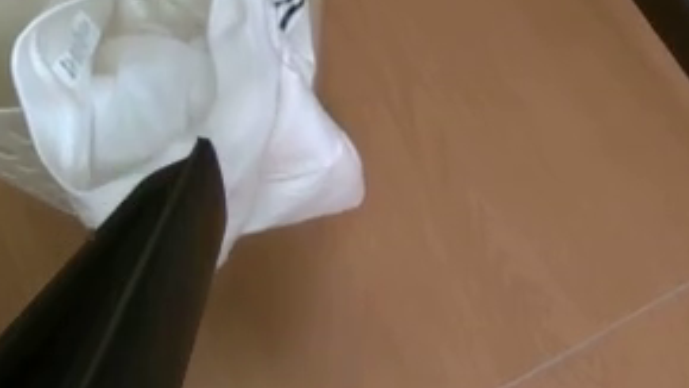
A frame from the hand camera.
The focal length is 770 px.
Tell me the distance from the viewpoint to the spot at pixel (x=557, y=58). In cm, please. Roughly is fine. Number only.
89
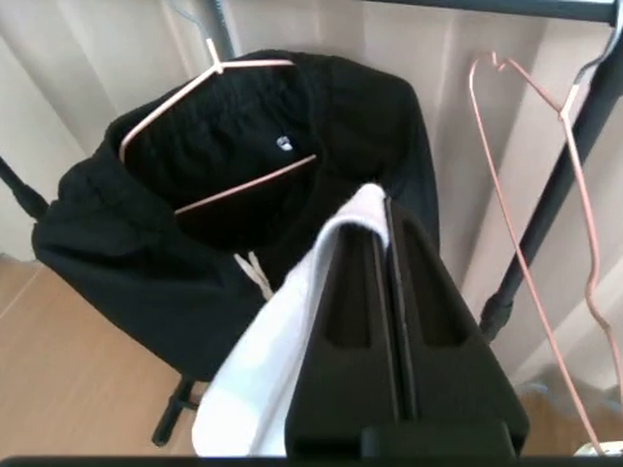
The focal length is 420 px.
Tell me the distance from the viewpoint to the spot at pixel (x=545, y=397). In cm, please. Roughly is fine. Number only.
124
